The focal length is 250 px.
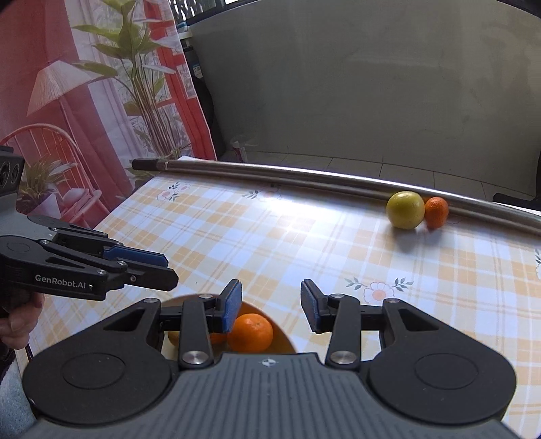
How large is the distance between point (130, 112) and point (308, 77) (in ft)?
2.956

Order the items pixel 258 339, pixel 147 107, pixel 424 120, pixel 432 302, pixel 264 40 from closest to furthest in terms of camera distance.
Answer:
pixel 258 339 → pixel 432 302 → pixel 147 107 → pixel 424 120 → pixel 264 40

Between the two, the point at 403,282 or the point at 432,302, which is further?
the point at 403,282

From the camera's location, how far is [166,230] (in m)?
0.373

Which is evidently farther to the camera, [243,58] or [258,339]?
[243,58]

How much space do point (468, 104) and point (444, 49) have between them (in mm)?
280

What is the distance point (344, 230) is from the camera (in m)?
0.299

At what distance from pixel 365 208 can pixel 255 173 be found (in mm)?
190

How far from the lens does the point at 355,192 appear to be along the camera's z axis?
0.334 meters

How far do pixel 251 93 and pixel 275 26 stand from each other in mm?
453

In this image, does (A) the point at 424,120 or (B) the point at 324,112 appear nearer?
(A) the point at 424,120

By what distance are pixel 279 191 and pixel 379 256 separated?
189 millimetres

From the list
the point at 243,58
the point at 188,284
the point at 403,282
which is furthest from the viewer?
the point at 243,58

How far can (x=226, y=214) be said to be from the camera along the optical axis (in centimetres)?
37.1

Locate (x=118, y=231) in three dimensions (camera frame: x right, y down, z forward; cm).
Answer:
(-27.1, 1.6, 39.8)

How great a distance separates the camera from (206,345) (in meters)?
0.063

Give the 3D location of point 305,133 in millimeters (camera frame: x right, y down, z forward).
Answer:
(212, -526, 1399)

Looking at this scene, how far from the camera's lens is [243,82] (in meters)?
1.347

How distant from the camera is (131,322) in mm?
75

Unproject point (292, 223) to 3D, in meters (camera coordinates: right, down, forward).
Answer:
(0.031, 0.000, 0.328)

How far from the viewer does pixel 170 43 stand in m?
0.698

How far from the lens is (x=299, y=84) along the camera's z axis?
3.970 feet

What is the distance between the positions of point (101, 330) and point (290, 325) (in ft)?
0.612
